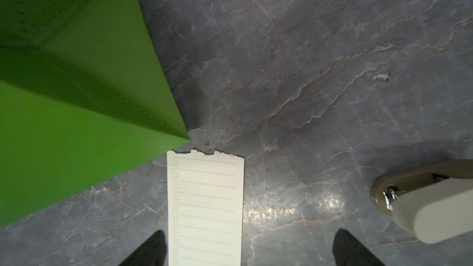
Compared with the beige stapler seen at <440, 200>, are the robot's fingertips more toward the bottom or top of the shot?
Bottom.
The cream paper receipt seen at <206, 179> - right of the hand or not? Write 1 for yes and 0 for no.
0
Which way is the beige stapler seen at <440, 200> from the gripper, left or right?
Right.
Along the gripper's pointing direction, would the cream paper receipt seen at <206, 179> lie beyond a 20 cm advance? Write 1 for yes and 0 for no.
0
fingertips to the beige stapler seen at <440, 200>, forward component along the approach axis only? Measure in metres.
0.019 m.
